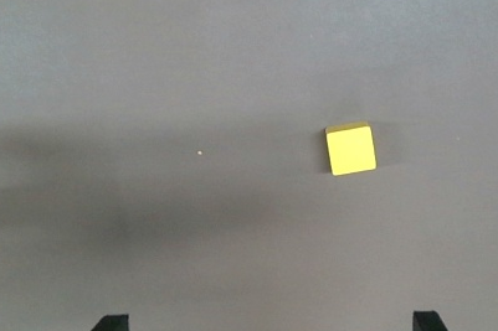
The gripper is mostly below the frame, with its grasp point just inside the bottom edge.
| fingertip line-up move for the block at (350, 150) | 6.7cm to the right, 1.2cm up |
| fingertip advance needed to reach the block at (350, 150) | 37.9cm |
